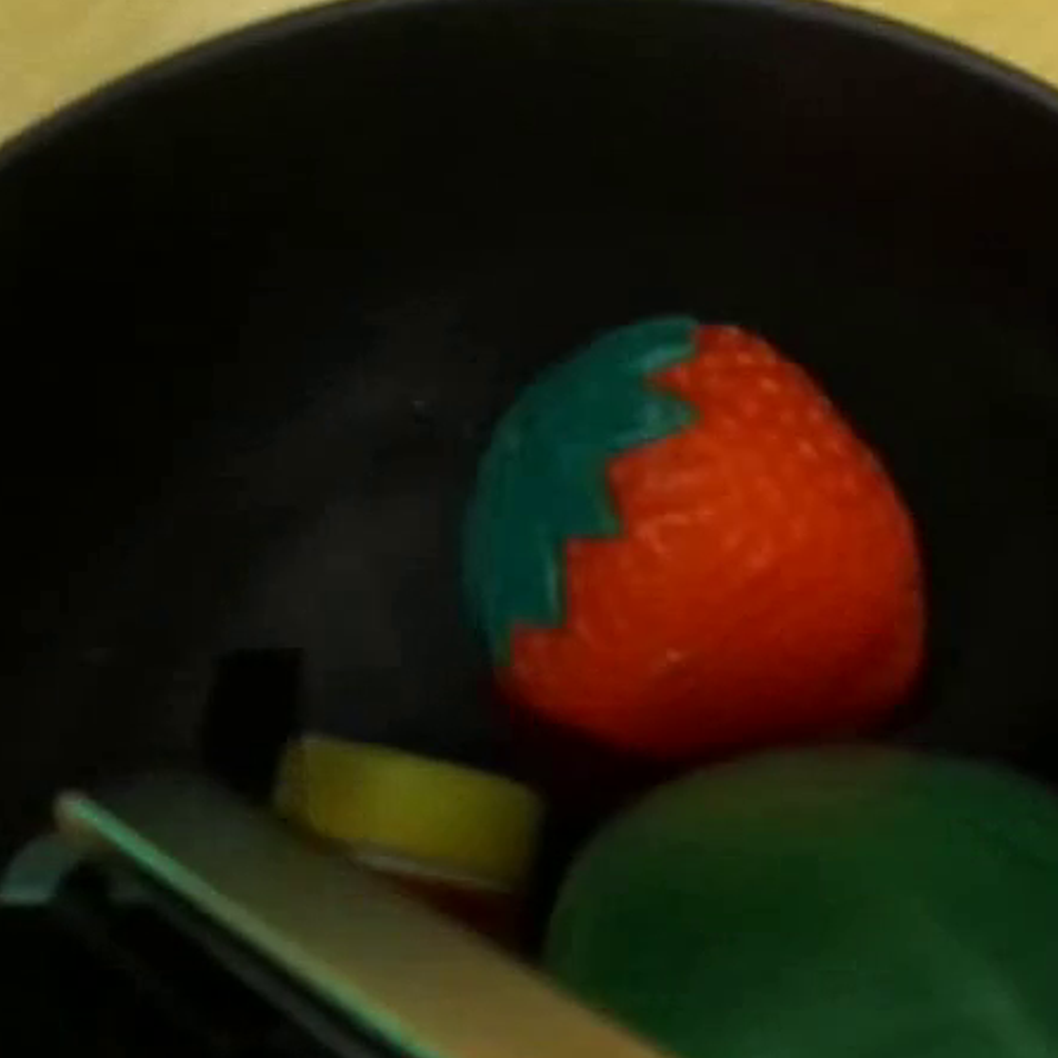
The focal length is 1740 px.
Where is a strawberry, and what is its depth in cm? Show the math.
Position in the image: (722, 553)
Endpoints: (463, 580), (899, 498)
Size in the image = sqrt((899 - 463)**2 + (580 - 498)**2) = 444 px
Real size ~ 4.7 cm
Depth = focal length * real size / size in the image = 1740 * 4.7 / 444 = 18.4 cm
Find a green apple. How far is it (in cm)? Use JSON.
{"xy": [938, 921], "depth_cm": 14.3}
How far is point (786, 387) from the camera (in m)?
0.180
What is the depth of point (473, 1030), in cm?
8.9
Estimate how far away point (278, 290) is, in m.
0.173
